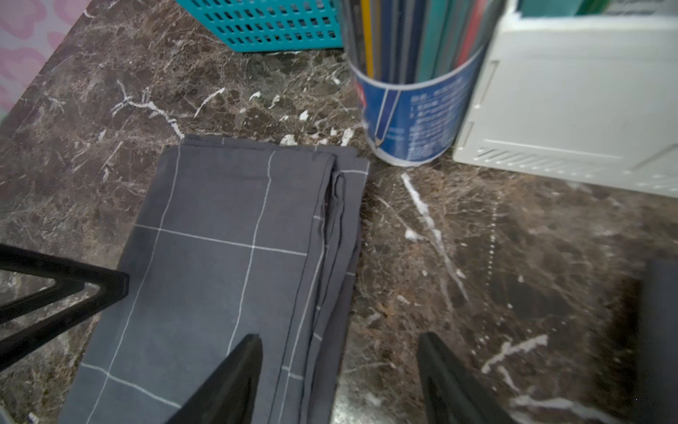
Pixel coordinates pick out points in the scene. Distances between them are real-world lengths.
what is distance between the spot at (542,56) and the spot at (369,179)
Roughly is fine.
Roughly 11 cm.
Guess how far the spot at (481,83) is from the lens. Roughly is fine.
Roughly 10 cm.
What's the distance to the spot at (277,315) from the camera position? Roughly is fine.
Roughly 15 cm.
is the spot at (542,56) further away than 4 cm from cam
Yes.
